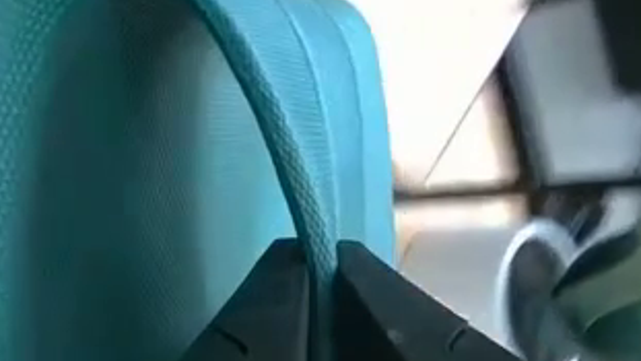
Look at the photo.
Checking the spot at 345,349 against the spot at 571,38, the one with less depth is the spot at 345,349.
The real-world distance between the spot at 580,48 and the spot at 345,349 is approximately 102.7in.
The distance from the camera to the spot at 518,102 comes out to 20.9in.
